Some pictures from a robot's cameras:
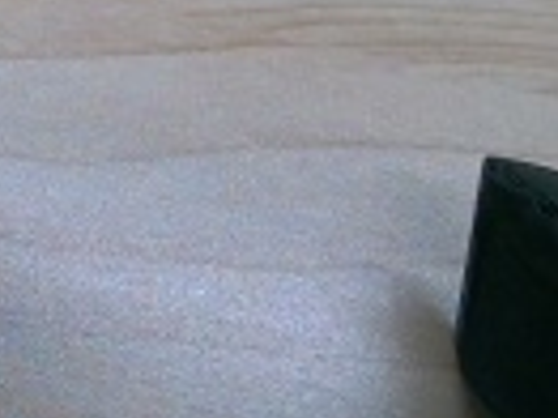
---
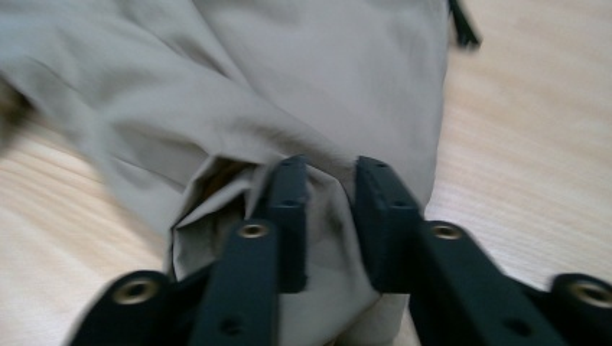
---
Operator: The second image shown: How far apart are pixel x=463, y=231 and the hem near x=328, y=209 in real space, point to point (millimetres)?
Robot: about 55 mm
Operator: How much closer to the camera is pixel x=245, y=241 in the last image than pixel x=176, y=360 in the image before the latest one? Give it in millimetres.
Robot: 41 mm
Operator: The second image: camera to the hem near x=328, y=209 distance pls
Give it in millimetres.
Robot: about 117 mm
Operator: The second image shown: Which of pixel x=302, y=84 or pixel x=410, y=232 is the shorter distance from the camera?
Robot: pixel x=410, y=232
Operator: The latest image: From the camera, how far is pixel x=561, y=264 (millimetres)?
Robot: about 130 mm
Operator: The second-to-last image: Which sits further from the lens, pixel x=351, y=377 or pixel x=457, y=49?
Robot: pixel x=457, y=49
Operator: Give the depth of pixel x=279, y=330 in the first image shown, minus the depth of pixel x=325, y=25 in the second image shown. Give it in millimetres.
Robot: -66 mm
